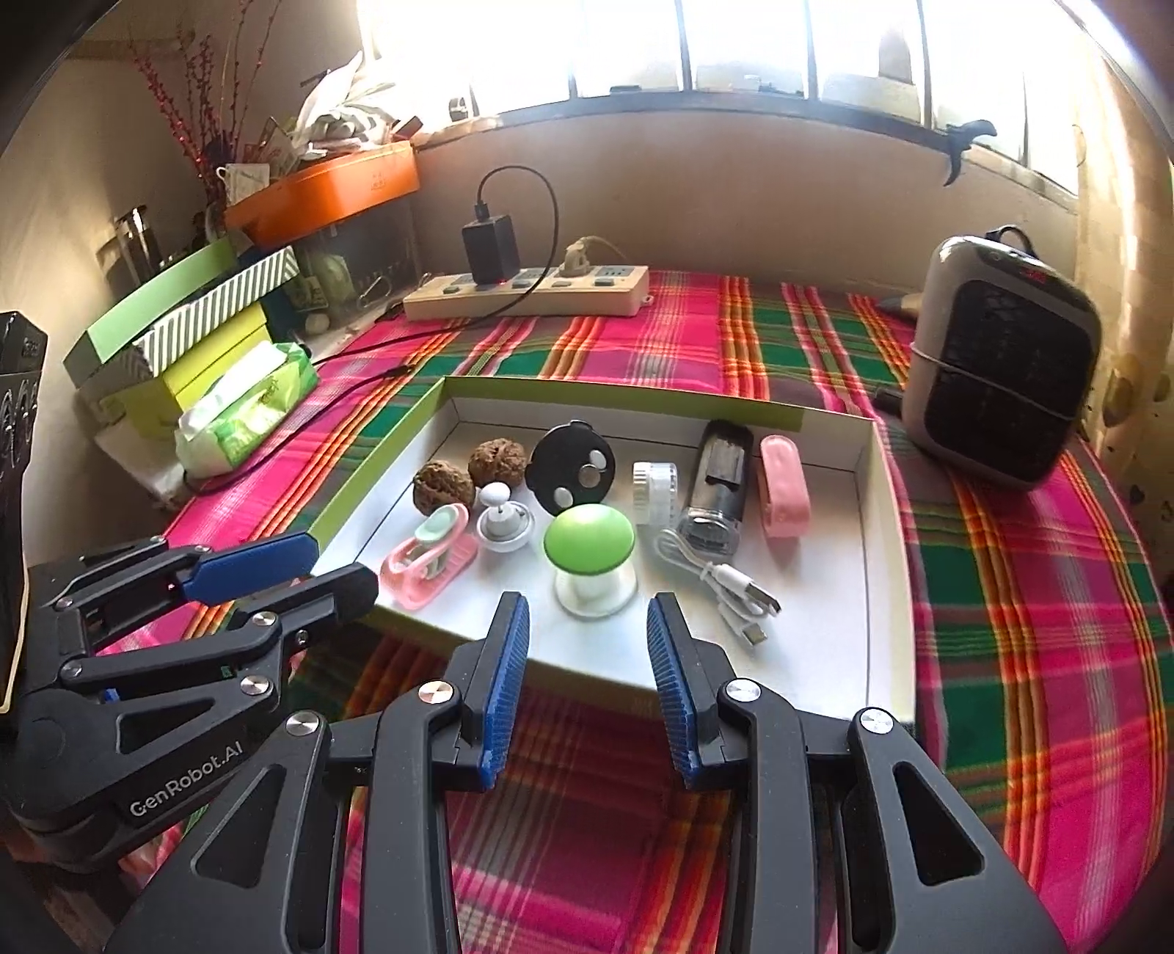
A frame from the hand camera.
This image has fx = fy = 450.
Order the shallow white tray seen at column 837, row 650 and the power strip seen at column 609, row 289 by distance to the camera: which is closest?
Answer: the shallow white tray
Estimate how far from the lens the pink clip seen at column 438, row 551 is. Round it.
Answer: 18 centimeters
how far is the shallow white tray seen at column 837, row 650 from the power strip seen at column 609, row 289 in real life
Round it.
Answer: 33 centimeters
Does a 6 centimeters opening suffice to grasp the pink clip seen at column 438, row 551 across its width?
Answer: yep
